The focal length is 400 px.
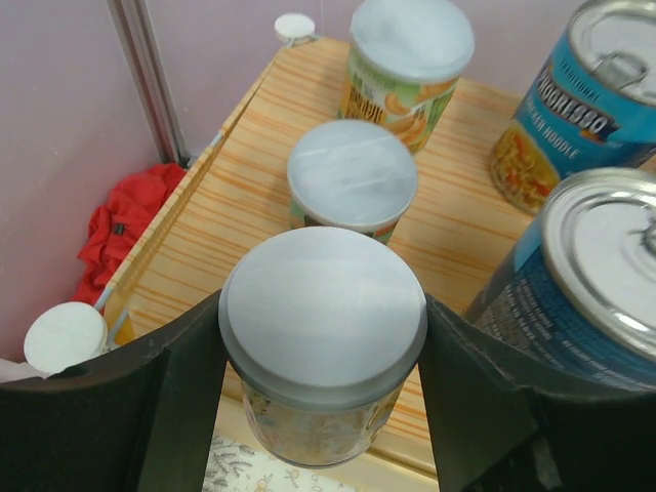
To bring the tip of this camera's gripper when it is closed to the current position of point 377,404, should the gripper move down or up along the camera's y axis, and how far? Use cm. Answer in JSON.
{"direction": "down", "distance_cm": 2.5}

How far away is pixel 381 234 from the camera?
20.7 cm

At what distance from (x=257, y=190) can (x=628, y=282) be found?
0.673 feet

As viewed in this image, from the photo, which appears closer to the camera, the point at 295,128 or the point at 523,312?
the point at 523,312

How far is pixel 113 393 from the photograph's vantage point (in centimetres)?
6.9

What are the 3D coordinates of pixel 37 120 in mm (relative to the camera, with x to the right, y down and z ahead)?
(-303, -135, 405)

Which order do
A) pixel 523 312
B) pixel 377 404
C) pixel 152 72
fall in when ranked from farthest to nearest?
pixel 152 72 > pixel 523 312 > pixel 377 404

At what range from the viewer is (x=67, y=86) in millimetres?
428

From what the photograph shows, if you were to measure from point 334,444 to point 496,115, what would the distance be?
29.3cm

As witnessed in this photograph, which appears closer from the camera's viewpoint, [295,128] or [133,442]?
[133,442]

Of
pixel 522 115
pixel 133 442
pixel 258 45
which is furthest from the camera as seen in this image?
pixel 258 45

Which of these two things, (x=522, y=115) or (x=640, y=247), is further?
(x=522, y=115)

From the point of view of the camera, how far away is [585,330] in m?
0.13

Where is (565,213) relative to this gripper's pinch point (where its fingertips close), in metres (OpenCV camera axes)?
(0.092, -0.033, 0.000)

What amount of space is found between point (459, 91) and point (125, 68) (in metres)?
0.43

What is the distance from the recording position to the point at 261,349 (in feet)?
0.36

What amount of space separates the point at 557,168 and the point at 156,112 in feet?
1.77

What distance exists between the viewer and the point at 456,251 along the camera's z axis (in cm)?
25.9

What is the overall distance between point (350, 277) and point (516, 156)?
193 mm

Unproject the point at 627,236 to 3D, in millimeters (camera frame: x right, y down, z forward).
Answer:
(111, -6, 147)

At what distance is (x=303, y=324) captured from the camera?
0.375ft

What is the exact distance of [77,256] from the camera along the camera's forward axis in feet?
1.72

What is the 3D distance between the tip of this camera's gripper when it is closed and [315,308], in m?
0.03

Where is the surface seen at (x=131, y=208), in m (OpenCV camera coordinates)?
(-0.269, -0.058, 0.534)

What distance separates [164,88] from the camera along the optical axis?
21.96 inches

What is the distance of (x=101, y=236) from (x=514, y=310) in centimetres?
53.1

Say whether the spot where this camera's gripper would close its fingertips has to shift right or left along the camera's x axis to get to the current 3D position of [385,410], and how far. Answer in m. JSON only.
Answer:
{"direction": "right", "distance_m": 0.022}
